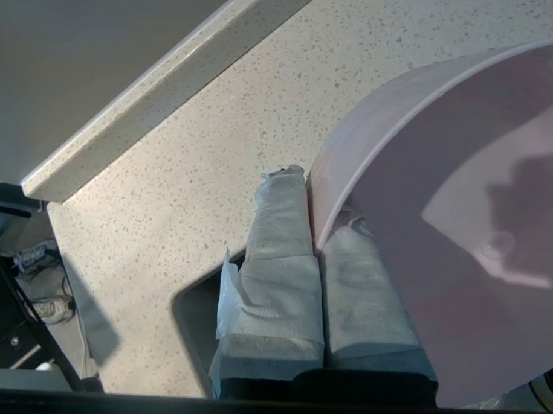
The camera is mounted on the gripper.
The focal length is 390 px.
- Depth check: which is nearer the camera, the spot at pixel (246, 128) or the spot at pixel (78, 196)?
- the spot at pixel (246, 128)
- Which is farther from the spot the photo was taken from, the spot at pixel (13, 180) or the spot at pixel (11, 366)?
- the spot at pixel (11, 366)
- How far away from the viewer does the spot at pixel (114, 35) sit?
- 0.298 m
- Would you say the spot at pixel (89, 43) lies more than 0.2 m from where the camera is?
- yep
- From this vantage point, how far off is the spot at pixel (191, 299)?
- 0.371 m
